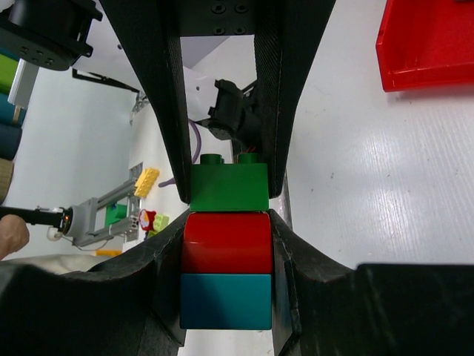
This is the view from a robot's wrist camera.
**What's your best estimate of how long the cyan brick at (226,301) is? A rough figure will do.**
I'd put the cyan brick at (226,301) at 31 millimeters.

**How broad is the cyan brick at (226,301)? A rough figure will do.**
I'd estimate 19 millimeters.

**Please report the distance between the lens and the cyan brick at (226,301). A rough figure will do.**
Maybe 98 millimeters.

**How far does the camera sit from the red brick at (227,242)? A rough figure will do.**
Roughly 102 millimeters.

**How far into the scene is the tray, counting from the camera? A rough figure will do.**
It's 396 millimeters away.

**Give an estimate of the distance between the red brick at (227,242) and the cyan brick at (226,301). A rough figure will do.**
~19 millimeters

